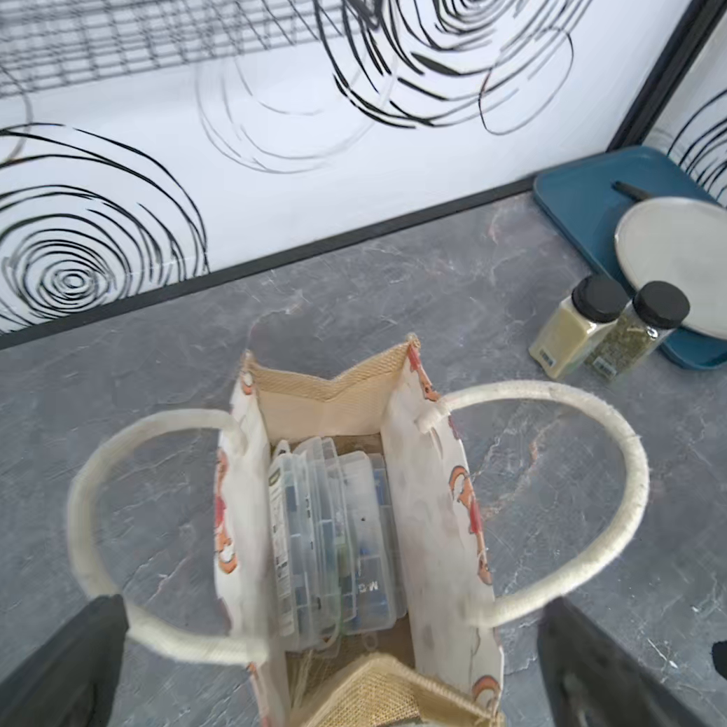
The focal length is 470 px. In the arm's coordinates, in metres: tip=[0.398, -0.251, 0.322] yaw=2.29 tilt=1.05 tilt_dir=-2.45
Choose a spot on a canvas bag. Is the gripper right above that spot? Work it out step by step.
Canvas bag: pixel (407, 679)
Where the gripper would land: (314, 657)
Offset right in the image ~ 0.045 m
Offset up in the image ~ -0.012 m
Image right, in the arm's axes = (cos(yaw), sin(yaw)) = (cos(2.29), sin(2.29)) = (-0.659, 0.752)
Image up, in the arm's axes = (-sin(yaw), cos(yaw)) = (-0.752, -0.659)
Move = offset right * image right + offset up * image up = 0.045 * (-0.659, 0.752) + (-0.012) * (-0.752, -0.659) = (-0.021, 0.042) m
Target = tip + move = (0.398, -0.251) + (-0.021, 0.042) = (0.377, -0.209) m
Length of the move = sqrt((-0.021)**2 + 0.042**2) = 0.047 m
Lined up (within 0.02 m)? 0.047 >= 0.02, so no
